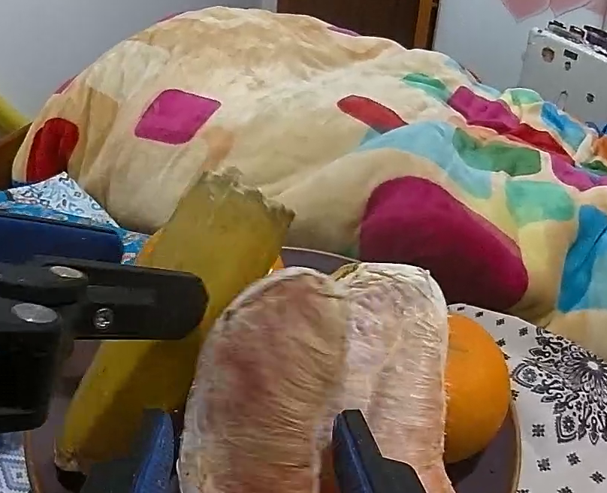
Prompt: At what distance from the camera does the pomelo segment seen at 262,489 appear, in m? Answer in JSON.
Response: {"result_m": 0.098}

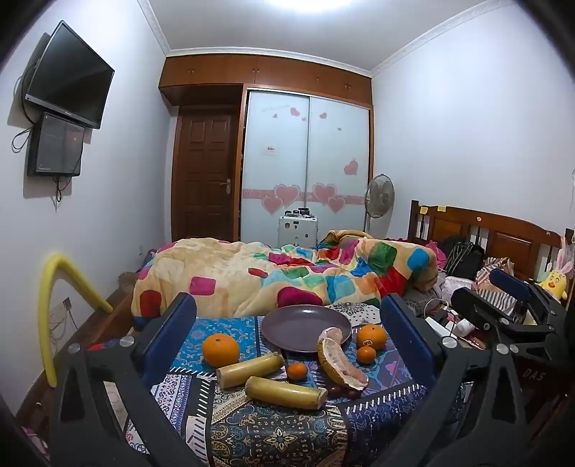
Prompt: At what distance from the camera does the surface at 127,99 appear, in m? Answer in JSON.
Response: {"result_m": 1.228}

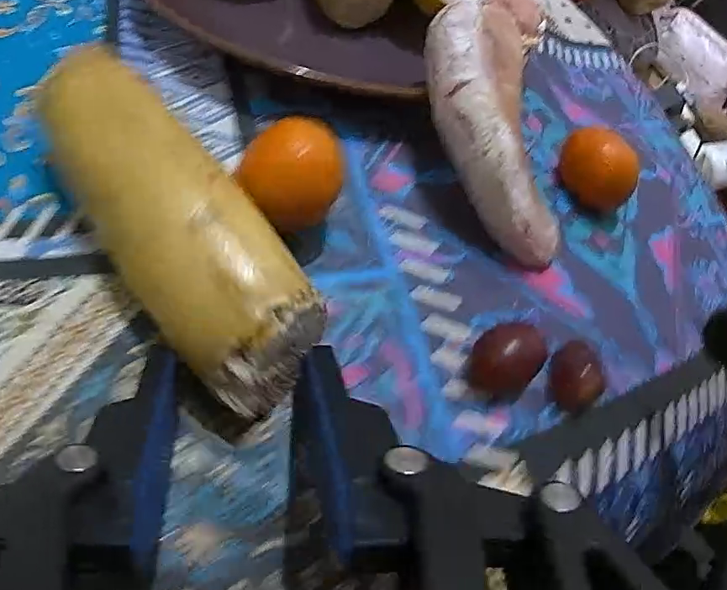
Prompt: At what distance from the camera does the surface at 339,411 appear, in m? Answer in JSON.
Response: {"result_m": 0.096}

